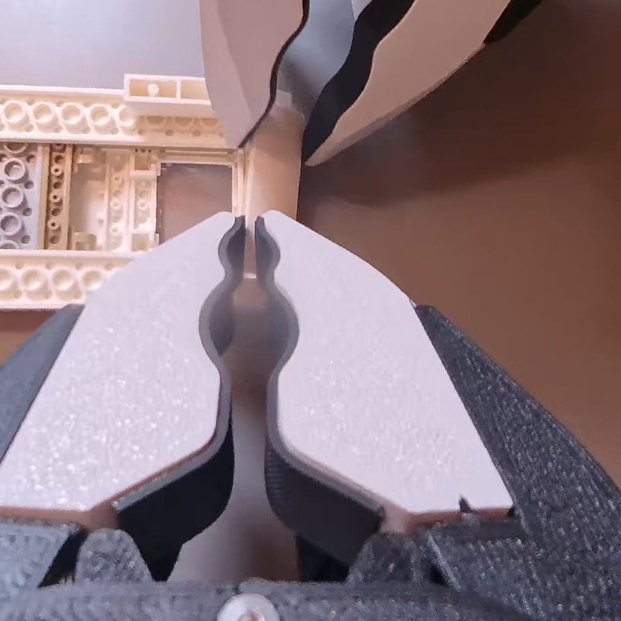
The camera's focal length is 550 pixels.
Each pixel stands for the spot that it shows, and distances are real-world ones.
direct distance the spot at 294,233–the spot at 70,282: 3in
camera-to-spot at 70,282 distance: 6in
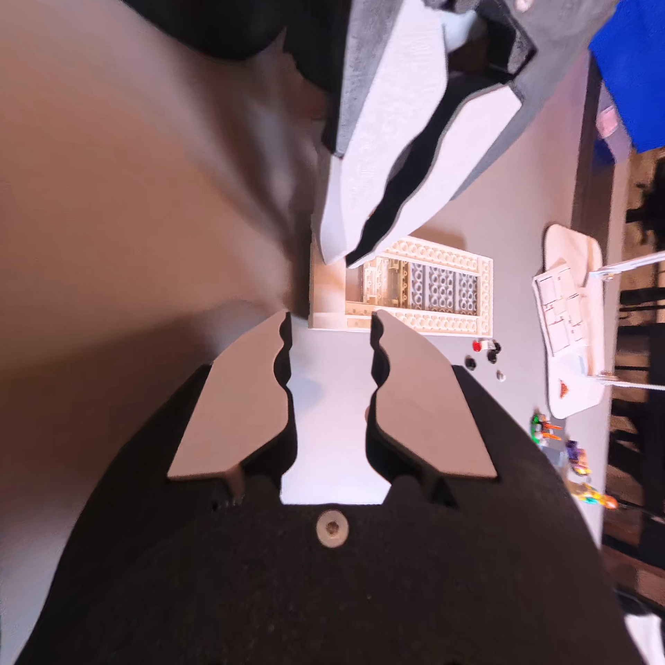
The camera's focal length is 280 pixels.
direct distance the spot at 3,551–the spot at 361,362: 7in
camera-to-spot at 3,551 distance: 4in
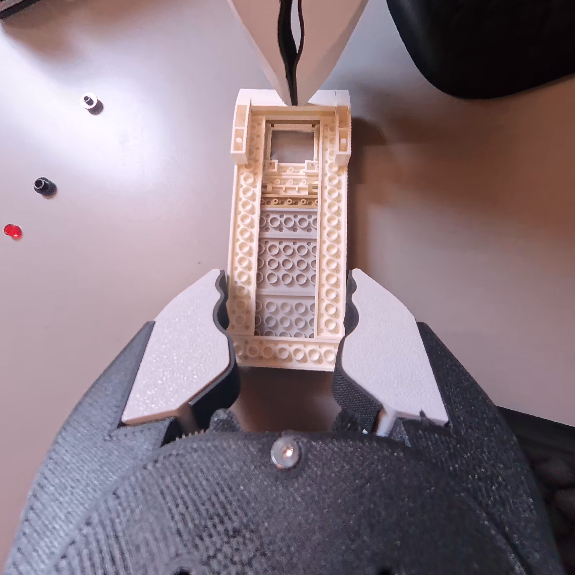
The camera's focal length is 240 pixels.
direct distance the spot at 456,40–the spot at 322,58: 4in
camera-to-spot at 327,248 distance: 5in
